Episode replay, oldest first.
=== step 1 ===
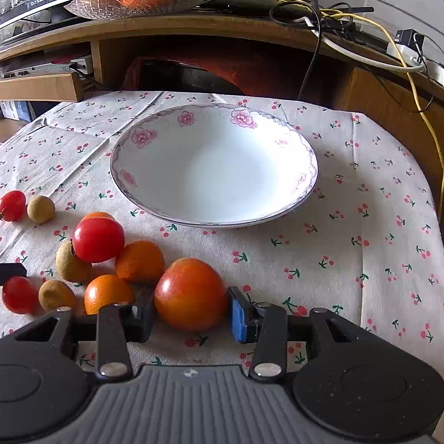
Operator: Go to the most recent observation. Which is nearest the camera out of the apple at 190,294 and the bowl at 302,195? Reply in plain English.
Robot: The apple is in front.
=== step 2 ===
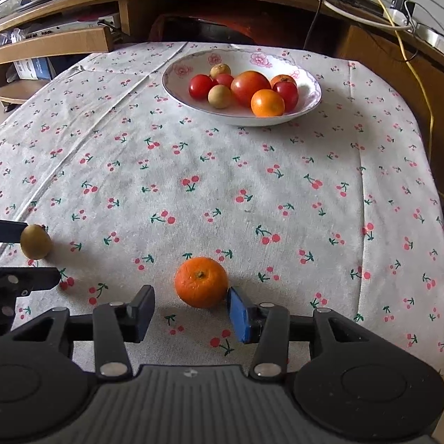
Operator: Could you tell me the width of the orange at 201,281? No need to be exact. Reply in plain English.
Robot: 1 inch
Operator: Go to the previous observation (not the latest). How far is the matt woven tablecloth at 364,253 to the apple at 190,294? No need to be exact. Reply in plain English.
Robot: 6 inches
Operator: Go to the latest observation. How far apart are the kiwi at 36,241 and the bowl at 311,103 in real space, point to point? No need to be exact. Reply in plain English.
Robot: Somewhere around 11 inches.
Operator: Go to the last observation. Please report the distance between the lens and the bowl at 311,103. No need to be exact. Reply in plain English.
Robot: 9 inches.
